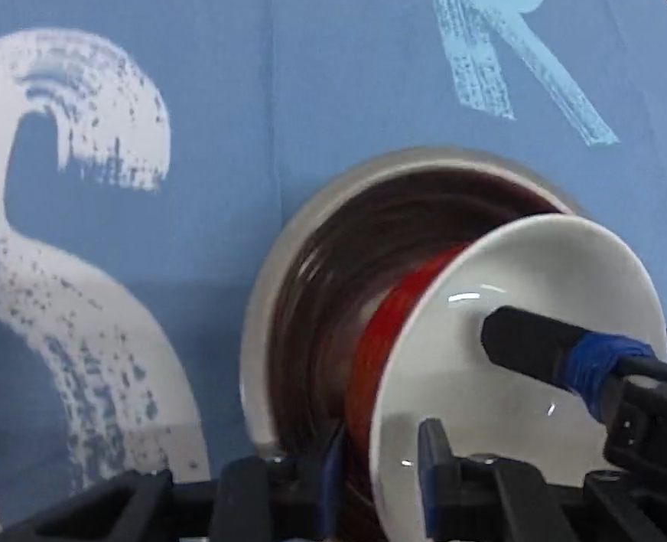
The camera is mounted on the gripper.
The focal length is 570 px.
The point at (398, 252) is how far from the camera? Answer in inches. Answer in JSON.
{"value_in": 7.1}

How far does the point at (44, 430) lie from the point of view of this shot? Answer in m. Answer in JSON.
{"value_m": 0.158}

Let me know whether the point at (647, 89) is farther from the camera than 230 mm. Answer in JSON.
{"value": true}

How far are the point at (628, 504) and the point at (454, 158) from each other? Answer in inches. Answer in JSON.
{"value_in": 4.9}

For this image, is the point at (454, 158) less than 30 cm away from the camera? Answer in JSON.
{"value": true}

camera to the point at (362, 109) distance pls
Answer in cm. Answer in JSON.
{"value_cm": 24.1}

